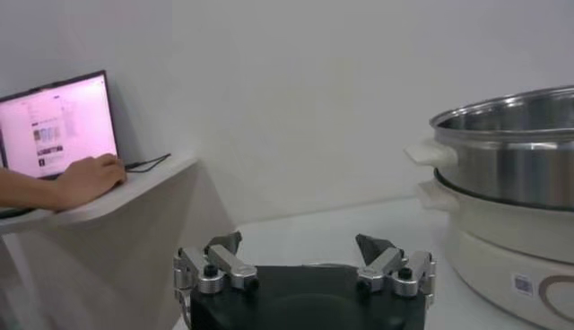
**Question:** How do the spot at pixel <110, 245> and the spot at pixel <256, 56> compare, which is closer to the camera?
(A) the spot at pixel <256, 56> (B) the spot at pixel <110, 245>
**Answer:** (A)

**Question:** Depth reading at the spot at pixel <446, 292>?
(A) 67.7 centimeters (B) 39.6 centimeters
**Answer:** (B)

**Question:** In the actual world, the spot at pixel <446, 292> is how far from the spot at pixel <110, 245>?
(A) 52.9 centimeters (B) 89.0 centimeters
**Answer:** (B)

**Question:** does the spot at pixel <352, 256> sit further than 83 centimeters away from the lens
(A) Yes (B) No
**Answer:** (B)

**Question:** The spot at pixel <32, 19> is how far from the camera?
(A) 52.0 centimeters (B) 73.5 centimeters
**Answer:** (B)

